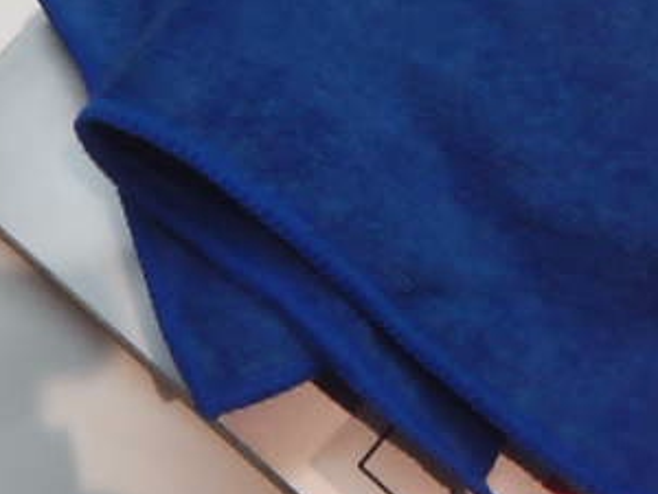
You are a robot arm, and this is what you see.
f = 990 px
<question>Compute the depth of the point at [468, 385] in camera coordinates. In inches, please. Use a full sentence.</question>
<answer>Looking through the camera, the point at [468, 385] is about 8.5 inches away.</answer>
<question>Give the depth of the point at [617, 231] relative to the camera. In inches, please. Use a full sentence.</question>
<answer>The camera sees the point at [617, 231] at a depth of 8.6 inches.</answer>
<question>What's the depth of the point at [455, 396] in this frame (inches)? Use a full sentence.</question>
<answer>In camera coordinates, the point at [455, 396] has a depth of 8.8 inches.</answer>
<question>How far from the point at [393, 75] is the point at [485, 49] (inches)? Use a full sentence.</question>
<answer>The direct distance between the point at [485, 49] and the point at [393, 75] works out to 0.9 inches.</answer>
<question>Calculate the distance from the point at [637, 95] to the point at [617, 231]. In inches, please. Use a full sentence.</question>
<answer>The distance of the point at [637, 95] from the point at [617, 231] is about 1.2 inches.</answer>
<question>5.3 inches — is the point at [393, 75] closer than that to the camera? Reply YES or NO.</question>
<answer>NO.</answer>
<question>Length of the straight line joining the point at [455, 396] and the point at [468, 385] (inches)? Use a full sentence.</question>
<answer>The distance separating the point at [455, 396] and the point at [468, 385] is roughly 0.3 inches.</answer>
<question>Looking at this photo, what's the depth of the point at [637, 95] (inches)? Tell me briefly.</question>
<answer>The point at [637, 95] sits 8.7 inches from the camera.</answer>
